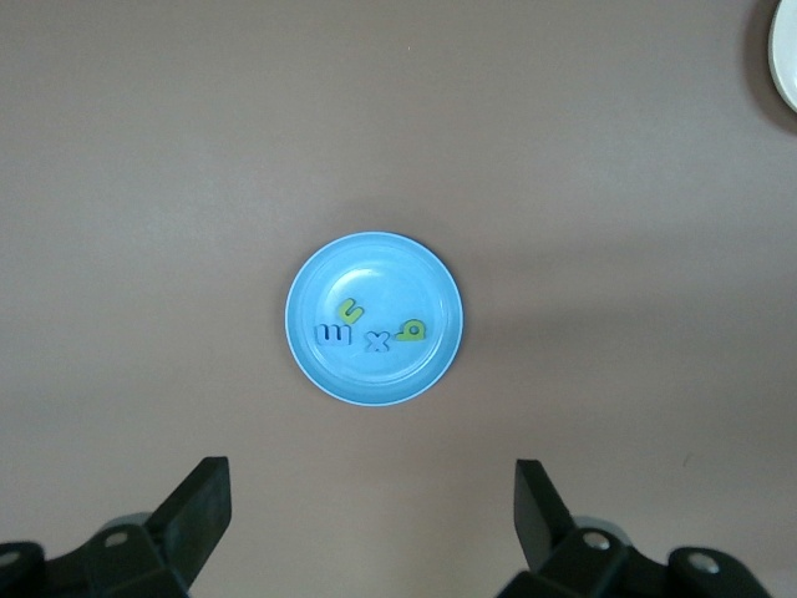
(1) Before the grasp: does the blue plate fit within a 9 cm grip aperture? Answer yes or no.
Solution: no
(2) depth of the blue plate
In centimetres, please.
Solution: 56.1 cm
